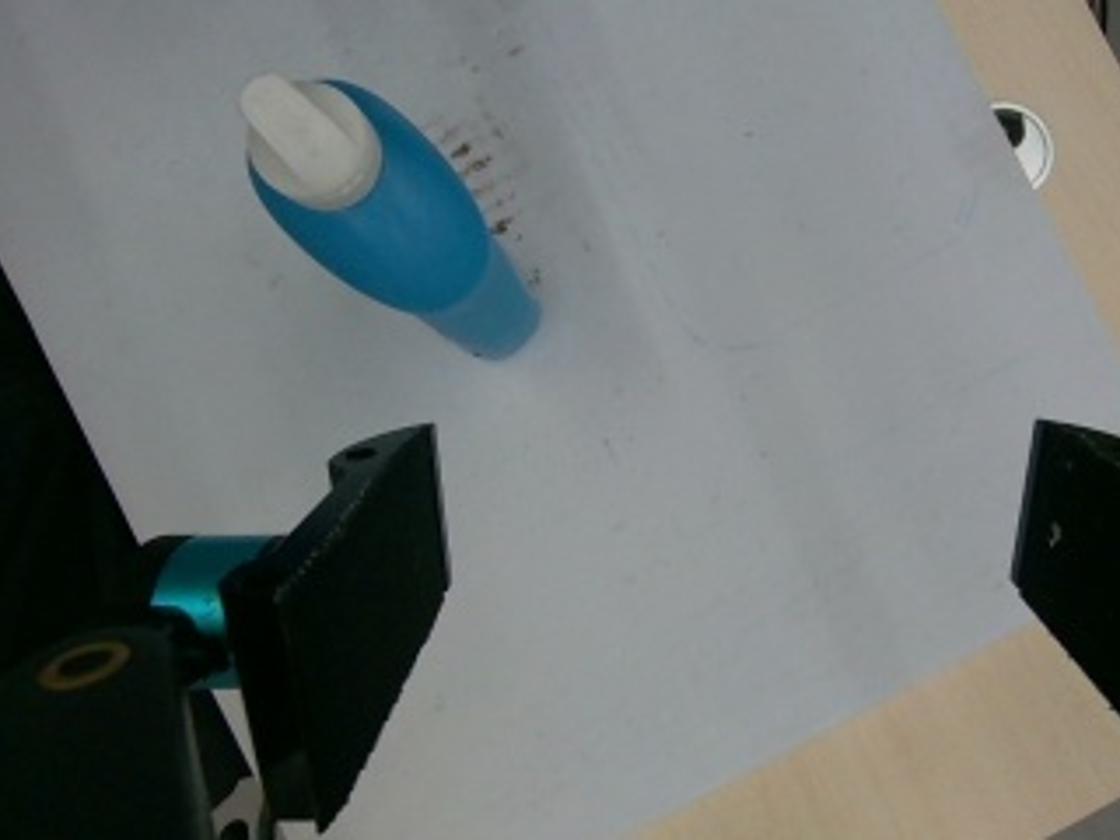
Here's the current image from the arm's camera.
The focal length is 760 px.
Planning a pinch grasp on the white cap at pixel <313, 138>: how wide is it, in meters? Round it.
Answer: Maybe 0.03 m.
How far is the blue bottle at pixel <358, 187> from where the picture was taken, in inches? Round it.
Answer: The blue bottle at pixel <358, 187> sits about 8 in away.
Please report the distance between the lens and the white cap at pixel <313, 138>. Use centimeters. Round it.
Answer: Its depth is about 20 cm.
